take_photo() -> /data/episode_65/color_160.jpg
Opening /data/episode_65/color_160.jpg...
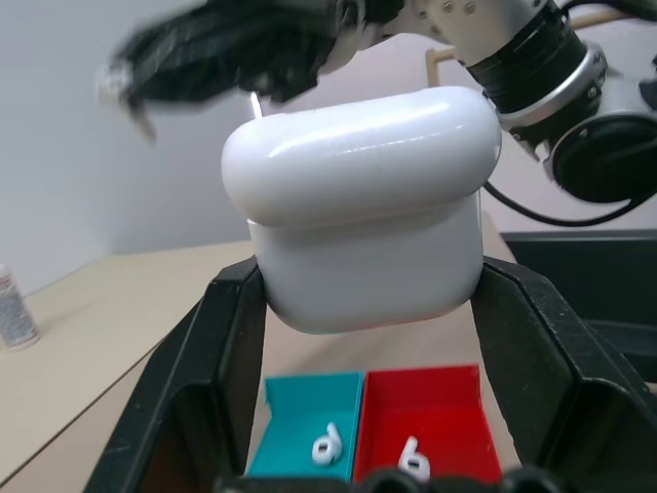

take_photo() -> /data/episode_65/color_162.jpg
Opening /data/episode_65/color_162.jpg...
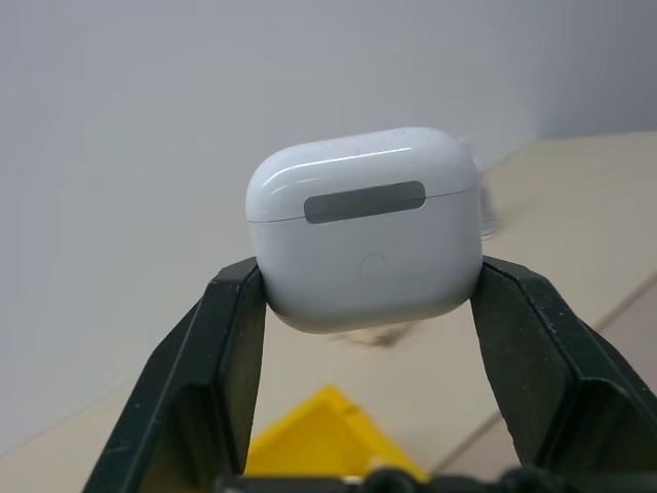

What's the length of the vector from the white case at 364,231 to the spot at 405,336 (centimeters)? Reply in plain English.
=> ~32.7 centimeters
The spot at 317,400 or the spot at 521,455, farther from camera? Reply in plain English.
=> The spot at 317,400 is further away.
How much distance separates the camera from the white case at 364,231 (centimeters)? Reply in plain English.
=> Its depth is about 8.3 centimeters.
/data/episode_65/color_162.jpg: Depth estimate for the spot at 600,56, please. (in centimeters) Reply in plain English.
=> 81.0 centimeters, roughly.
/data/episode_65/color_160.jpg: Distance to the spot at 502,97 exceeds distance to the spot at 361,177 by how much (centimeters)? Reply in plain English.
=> About 18.3 centimeters.
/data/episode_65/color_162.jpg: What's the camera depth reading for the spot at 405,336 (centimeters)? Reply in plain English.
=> Depth: 39.0 centimeters.
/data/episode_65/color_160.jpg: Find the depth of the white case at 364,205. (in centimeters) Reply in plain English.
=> Somewhere near 7.3 centimeters.
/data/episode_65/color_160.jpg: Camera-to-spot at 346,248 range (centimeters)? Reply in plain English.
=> Roughly 8.2 centimeters.
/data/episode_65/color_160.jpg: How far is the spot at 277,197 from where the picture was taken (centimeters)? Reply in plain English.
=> I'd say 7.1 centimeters.
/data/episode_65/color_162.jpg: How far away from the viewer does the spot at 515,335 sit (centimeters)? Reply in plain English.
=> Its depth is about 7.4 centimeters.
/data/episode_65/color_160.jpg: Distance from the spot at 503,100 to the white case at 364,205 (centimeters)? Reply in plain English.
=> roughly 22.7 centimeters
